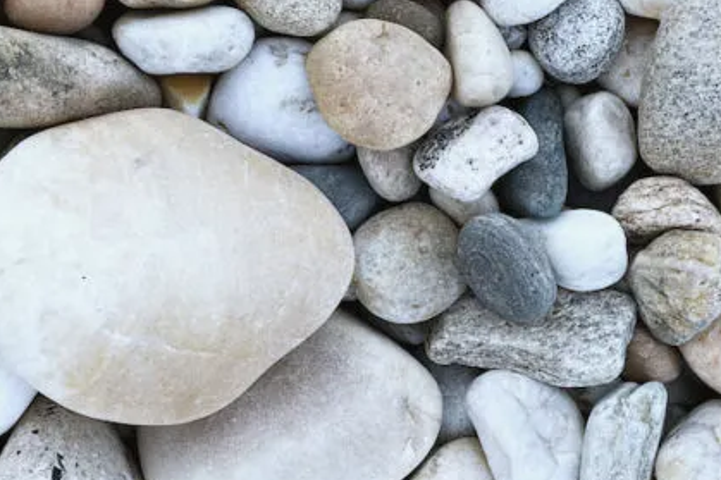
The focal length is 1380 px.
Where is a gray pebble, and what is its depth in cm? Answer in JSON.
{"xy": [542, 343], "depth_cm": 29.4}
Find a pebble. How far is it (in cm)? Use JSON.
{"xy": [286, 443], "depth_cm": 29.6}
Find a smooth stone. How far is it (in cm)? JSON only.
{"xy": [191, 215], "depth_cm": 27.5}
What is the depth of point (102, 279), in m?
0.269
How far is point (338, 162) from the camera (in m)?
0.305
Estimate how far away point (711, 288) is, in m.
0.287
